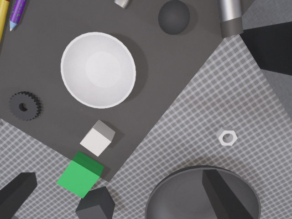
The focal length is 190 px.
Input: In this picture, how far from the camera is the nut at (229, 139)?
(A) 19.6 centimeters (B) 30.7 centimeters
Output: (B)
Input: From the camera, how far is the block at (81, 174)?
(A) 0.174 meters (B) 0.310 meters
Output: (B)
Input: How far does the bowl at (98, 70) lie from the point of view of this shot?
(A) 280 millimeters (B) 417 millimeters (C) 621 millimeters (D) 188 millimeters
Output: (A)
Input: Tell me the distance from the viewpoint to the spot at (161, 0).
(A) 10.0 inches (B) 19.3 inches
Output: (A)
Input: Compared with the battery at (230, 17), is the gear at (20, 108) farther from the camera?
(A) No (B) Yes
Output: (B)
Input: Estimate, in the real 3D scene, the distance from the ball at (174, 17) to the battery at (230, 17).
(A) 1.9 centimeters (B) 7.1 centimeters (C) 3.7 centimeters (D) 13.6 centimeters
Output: (B)
